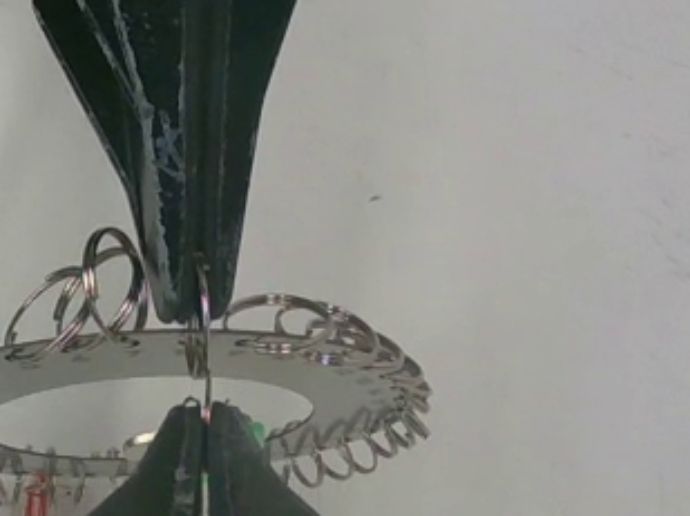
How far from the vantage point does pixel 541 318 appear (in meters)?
0.47

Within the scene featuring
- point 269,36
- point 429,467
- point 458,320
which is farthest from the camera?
point 458,320

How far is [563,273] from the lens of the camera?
0.49m

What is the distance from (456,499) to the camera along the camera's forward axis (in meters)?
0.41

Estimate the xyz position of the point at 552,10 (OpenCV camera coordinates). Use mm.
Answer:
(127, -154, 584)

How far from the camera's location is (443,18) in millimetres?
542

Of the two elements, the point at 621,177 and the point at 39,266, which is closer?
the point at 39,266

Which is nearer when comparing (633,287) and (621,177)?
(633,287)

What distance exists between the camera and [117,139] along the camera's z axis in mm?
170

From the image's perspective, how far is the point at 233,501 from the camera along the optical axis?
0.10 meters

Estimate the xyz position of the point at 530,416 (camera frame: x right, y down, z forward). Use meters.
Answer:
(0.090, 0.079, 0.444)

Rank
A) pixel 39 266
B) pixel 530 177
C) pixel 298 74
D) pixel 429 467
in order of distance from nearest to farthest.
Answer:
pixel 39 266 → pixel 429 467 → pixel 298 74 → pixel 530 177

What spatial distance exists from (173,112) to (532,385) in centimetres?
34.5

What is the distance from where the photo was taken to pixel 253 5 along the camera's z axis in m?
0.14

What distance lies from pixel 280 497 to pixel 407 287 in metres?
0.35

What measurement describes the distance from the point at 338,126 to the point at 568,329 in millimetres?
161

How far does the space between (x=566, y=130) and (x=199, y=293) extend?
42.4cm

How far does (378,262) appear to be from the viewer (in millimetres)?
448

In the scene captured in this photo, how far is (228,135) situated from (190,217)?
1.5cm

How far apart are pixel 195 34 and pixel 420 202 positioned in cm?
34.2

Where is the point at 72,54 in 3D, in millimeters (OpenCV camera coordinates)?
(-55, -41, 173)

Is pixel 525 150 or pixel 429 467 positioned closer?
pixel 429 467

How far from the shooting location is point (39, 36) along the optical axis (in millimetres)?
425
